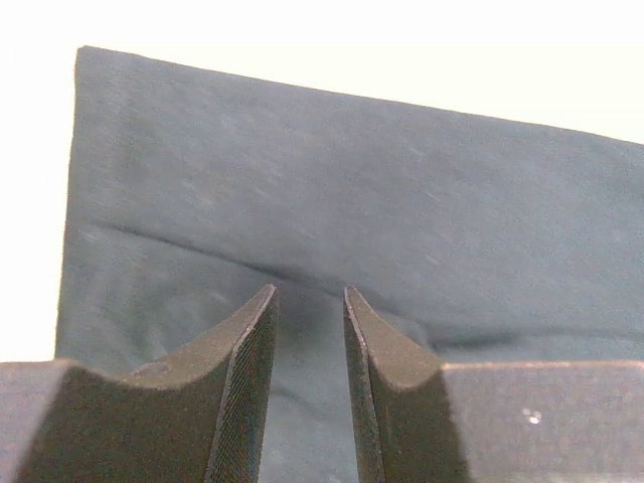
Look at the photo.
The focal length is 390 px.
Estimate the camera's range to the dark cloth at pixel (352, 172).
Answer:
approx. 7.2 inches
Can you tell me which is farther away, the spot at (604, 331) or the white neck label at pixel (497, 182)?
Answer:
white neck label not found
